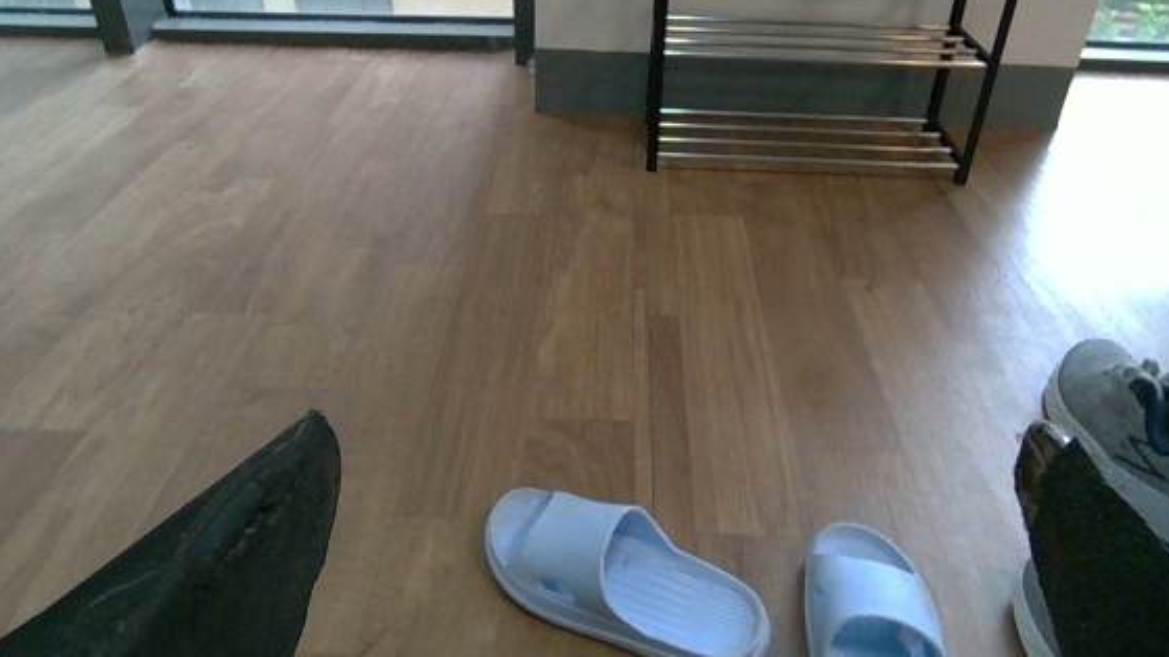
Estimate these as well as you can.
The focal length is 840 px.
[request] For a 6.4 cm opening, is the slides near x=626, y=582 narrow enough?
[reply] no
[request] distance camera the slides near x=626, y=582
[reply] Estimated at 64.1 cm.
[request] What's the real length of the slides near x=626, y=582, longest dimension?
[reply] I'd guess 23.5 cm.
